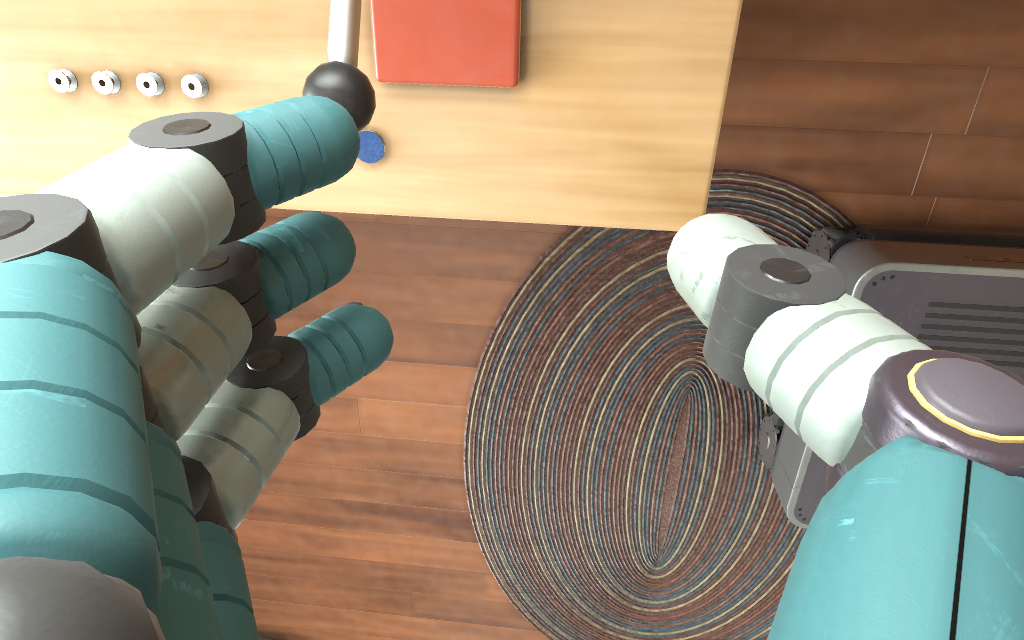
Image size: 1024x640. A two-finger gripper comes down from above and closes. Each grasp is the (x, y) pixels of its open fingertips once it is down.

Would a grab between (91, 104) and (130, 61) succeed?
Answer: Yes

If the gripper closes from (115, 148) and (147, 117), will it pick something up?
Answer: No

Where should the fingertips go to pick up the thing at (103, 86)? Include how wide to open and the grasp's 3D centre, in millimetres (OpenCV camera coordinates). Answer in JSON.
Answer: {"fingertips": [[100, 58], [118, 104]], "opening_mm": 41, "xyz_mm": [-391, -231, 588]}

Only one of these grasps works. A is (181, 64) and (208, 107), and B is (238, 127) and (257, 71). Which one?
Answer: A

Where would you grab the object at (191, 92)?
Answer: [[188, 62], [206, 108]]

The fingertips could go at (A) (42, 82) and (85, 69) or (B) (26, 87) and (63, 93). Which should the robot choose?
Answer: A

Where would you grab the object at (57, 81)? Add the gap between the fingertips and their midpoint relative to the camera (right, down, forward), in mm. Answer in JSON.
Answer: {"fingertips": [[56, 57], [75, 102]], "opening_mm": 42, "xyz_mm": [-435, -234, 592]}

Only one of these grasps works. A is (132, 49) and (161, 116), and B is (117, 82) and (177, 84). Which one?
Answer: A

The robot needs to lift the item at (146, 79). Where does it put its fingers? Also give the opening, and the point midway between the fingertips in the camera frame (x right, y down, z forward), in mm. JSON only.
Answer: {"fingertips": [[144, 58], [162, 105]], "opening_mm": 42, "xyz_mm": [-345, -229, 583]}

